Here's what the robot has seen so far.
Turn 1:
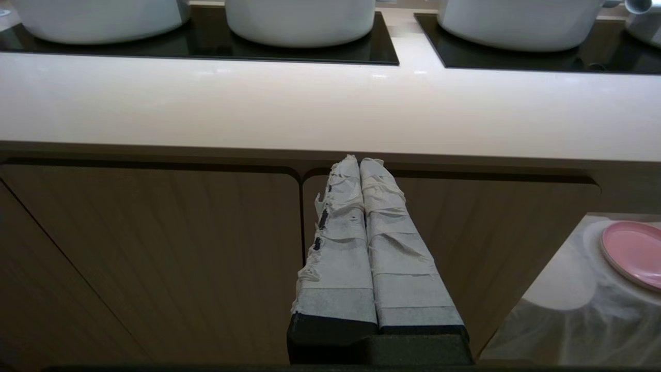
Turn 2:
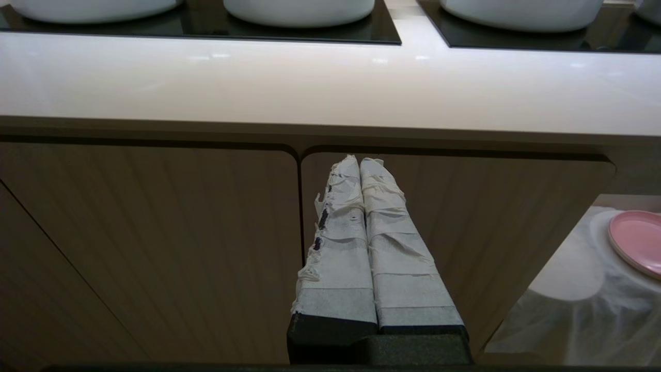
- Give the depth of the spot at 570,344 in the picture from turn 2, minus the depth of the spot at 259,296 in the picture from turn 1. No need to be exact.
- 13 cm.
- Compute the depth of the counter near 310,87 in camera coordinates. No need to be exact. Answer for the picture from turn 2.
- Approximately 45 cm.
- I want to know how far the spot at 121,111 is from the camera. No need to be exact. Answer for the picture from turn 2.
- Approximately 39 cm.
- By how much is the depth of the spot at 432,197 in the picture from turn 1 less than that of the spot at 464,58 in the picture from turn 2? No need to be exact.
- 10 cm.
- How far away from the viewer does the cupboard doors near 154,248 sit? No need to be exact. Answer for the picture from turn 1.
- Approximately 53 cm.
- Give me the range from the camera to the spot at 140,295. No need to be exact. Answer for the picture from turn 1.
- Approximately 63 cm.
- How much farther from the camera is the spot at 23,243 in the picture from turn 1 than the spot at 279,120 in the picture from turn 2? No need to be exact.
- 14 cm.
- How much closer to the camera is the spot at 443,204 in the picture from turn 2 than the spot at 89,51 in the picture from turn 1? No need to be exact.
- 17 cm.
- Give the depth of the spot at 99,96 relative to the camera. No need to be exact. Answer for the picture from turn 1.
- Approximately 49 cm.
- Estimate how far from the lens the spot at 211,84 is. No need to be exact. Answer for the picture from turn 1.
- Approximately 53 cm.
